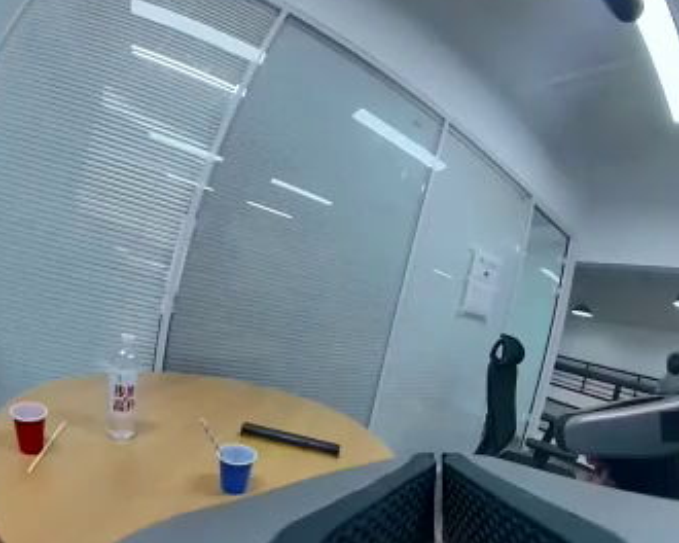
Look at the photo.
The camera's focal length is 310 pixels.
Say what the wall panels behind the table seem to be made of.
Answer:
glass
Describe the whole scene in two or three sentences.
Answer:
A round wooden-looking table stands in an office-like room beside a wall of glass panels. On it are a clear bottle, a red cup, a blue cup, a thin stick, a striped straw and a black bar. A dark high-backed chair and part of a robot's arm or similar machine can be seen on the right, with gripper jaws at the bottom edge.
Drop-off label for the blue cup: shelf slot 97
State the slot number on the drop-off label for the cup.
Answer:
The label gives shelf slot 97.
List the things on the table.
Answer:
red cup, thin stick, clear bottle, striped straw, blue cup, black bar
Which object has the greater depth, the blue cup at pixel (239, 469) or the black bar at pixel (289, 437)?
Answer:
black bar
